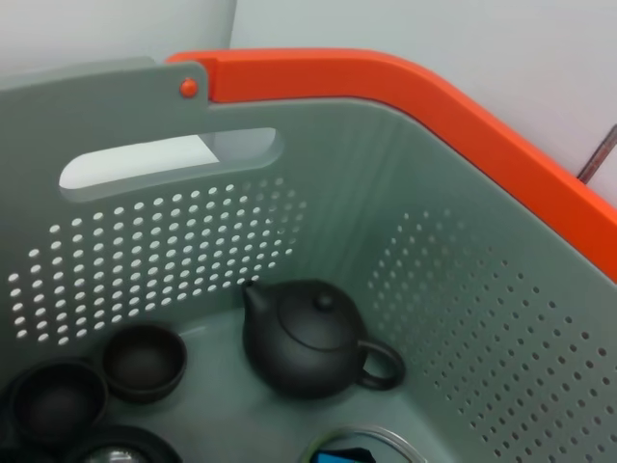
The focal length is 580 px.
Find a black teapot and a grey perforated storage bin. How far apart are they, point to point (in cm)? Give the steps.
Black teapot: pixel (305, 337), depth: about 35.0 cm
Grey perforated storage bin: pixel (388, 192), depth: about 35.1 cm
Offset in the image plane: about 10.1 cm
Depth offset = 35.1 - 35.0 = 0.1 cm
Straight-line distance = sqrt(offset in the image plane^2 + depth offset^2) = sqrt(10.1^2 + 0.1^2) = 10.1 cm
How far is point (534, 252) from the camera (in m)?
0.288
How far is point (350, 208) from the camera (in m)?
0.368
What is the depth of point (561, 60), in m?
0.291
